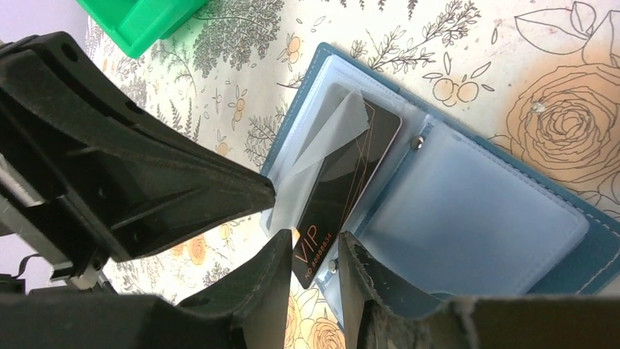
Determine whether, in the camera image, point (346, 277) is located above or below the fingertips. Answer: below
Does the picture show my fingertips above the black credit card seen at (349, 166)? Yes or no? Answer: no
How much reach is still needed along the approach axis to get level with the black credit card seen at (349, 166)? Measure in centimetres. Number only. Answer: 2.6
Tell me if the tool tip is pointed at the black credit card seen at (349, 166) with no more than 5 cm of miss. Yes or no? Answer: yes
